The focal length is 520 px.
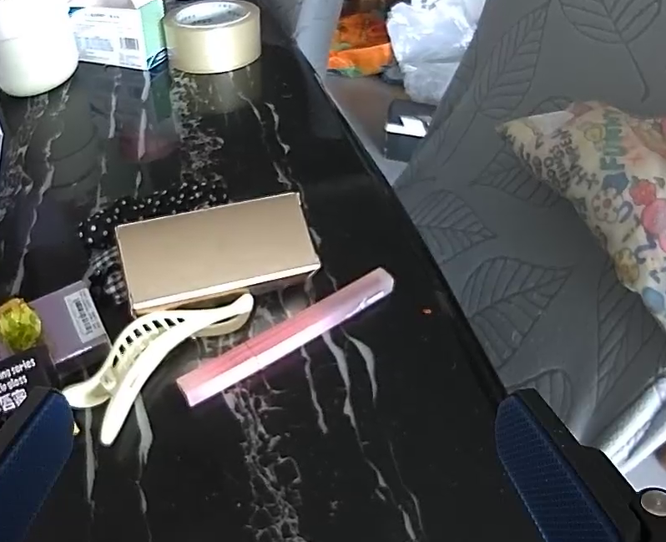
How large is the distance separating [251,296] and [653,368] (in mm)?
290

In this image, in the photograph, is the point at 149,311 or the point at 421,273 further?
the point at 421,273

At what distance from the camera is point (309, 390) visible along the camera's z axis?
25.7 centimetres

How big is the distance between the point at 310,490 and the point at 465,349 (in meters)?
0.116

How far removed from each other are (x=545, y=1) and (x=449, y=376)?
0.357m

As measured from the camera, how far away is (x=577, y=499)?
0.243 ft

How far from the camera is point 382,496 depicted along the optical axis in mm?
221

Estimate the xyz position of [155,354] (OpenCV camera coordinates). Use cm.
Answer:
(-9.0, 4.4, 25.1)

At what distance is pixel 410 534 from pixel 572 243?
282 mm

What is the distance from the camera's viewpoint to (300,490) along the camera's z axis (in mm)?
221

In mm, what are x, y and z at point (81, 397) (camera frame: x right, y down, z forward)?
(-124, 65, 229)

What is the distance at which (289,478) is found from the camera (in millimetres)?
224

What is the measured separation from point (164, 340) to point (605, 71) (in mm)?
393

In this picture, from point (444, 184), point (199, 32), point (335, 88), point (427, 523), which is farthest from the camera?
point (335, 88)

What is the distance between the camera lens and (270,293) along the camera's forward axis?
298mm

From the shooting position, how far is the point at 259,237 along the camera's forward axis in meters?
0.266

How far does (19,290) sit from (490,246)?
39.4cm

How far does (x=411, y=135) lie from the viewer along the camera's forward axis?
61.13 inches

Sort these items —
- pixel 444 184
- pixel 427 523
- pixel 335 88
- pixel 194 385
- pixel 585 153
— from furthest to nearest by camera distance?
pixel 335 88 → pixel 444 184 → pixel 585 153 → pixel 194 385 → pixel 427 523

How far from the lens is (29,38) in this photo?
0.401 meters

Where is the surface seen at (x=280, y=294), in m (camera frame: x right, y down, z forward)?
(-0.030, 0.014, 0.298)

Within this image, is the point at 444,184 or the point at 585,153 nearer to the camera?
the point at 585,153

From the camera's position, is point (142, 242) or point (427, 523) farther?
point (142, 242)
